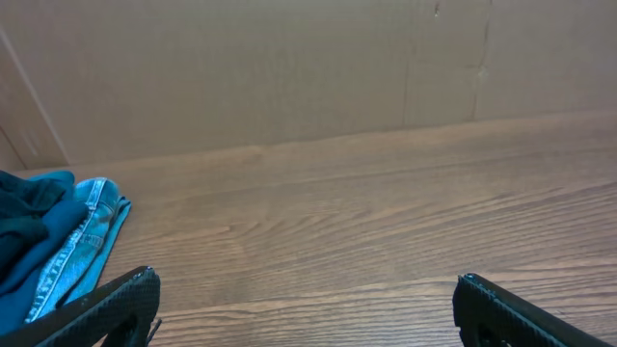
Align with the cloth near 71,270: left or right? Left.
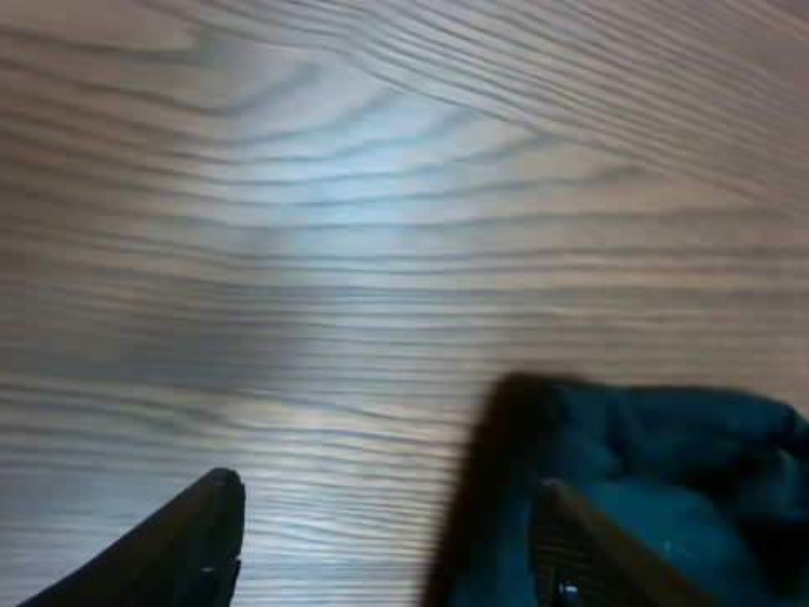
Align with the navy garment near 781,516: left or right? Right.
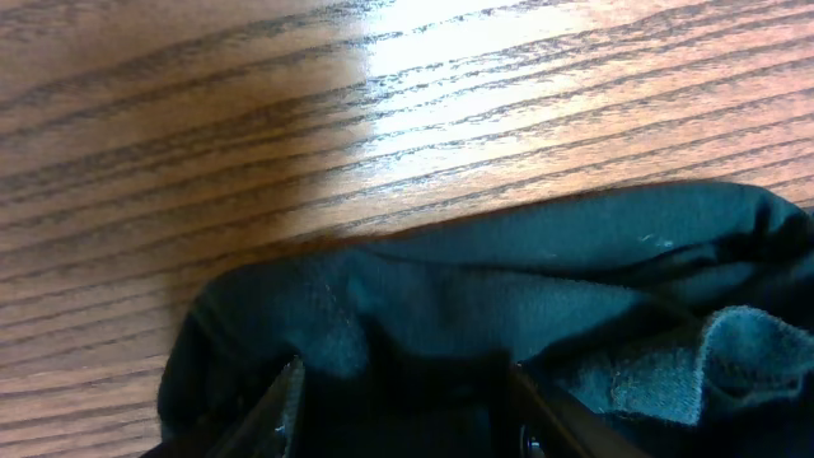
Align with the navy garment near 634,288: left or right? Right.
